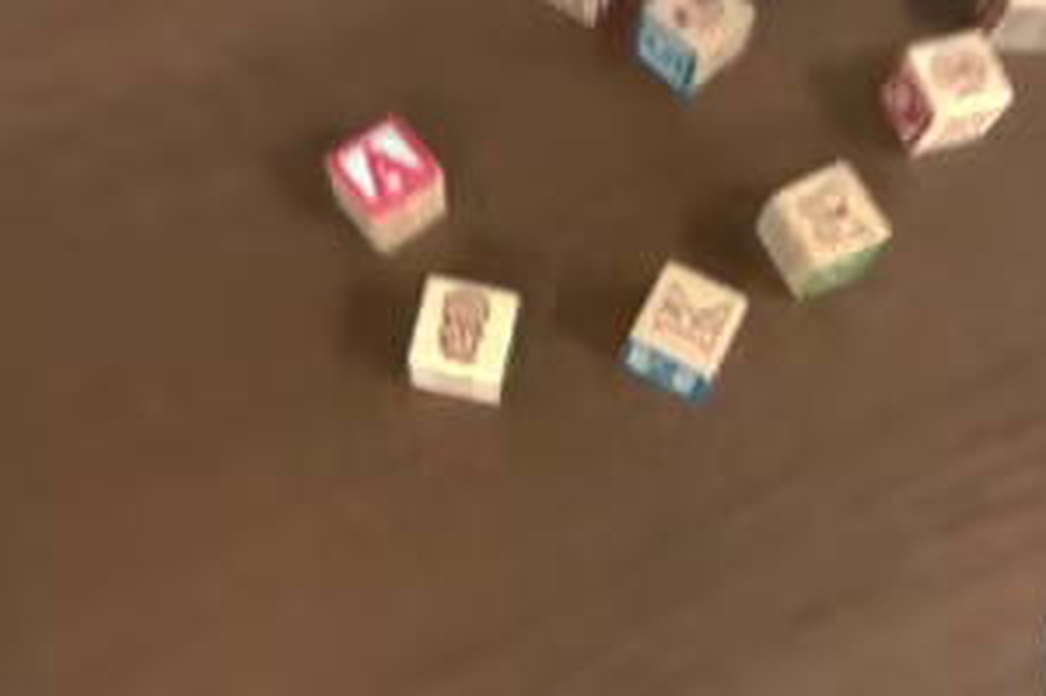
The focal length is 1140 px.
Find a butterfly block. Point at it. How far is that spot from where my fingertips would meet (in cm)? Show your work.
Where the fingertips would meet: pixel (492, 614), depth ≈ 9.5 cm
Butterfly block: pixel (690, 316), depth ≈ 37.5 cm
Forward = object depth − fingertip depth = 37.5 − 9.5 = 28.0 cm
Right of the fingertips ≈ 6.2 cm
Down from the fingertips ≈ 0.0 cm
Distance = √(forward² + right² + down²) = √(28.0² + 6.2² + 0.0²) = 28.7 cm
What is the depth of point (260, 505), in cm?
37.7
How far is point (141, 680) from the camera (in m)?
0.354
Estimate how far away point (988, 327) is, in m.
0.407
